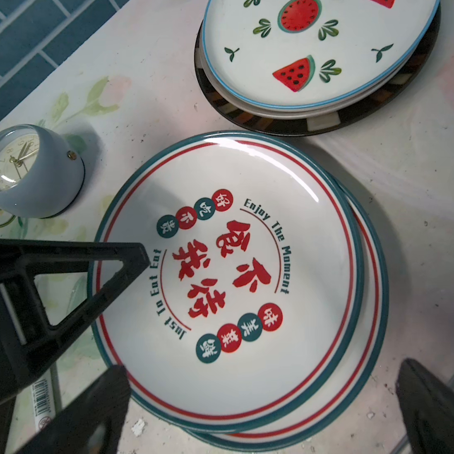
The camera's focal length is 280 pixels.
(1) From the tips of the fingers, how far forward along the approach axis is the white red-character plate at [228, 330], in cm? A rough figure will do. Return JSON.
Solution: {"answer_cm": 9}
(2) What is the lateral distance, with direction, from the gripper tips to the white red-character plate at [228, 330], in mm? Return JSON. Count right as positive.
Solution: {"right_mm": -20}
